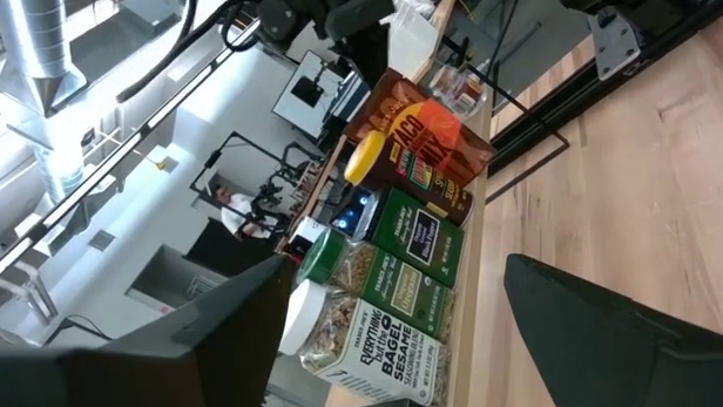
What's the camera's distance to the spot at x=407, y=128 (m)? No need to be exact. 0.35m
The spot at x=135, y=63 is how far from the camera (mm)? 3310mm
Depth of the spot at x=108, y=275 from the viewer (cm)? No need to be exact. 388cm
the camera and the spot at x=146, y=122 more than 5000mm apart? no
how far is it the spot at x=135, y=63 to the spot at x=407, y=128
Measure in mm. 3749mm
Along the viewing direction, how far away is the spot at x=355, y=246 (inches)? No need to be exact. 10in
